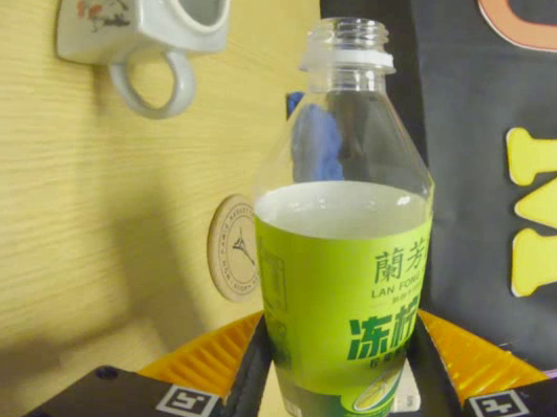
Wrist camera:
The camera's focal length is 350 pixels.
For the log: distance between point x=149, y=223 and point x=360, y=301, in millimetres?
147 mm
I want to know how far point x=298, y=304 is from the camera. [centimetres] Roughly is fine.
10 cm
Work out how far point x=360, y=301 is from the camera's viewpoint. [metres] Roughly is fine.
0.10 m
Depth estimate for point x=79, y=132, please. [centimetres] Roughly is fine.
15 cm
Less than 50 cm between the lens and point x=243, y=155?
Yes
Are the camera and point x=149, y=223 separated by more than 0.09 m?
Yes
